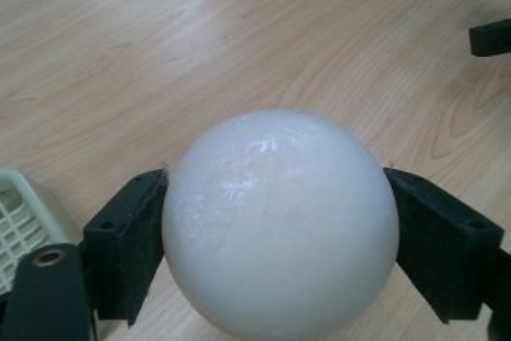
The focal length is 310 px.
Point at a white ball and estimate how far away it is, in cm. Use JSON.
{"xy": [280, 219], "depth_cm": 7.1}
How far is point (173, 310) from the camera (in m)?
0.184
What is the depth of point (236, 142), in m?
0.080
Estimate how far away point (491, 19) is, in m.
0.303
